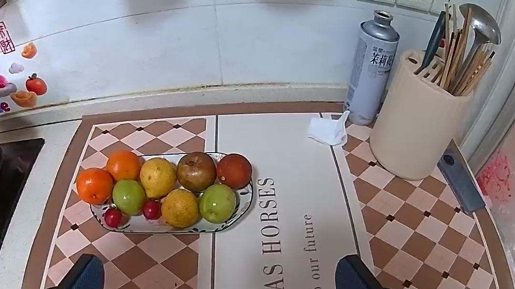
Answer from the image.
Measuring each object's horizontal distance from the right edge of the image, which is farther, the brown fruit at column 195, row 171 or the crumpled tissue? The brown fruit
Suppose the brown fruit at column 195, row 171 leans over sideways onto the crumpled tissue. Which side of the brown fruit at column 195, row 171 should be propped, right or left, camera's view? Right
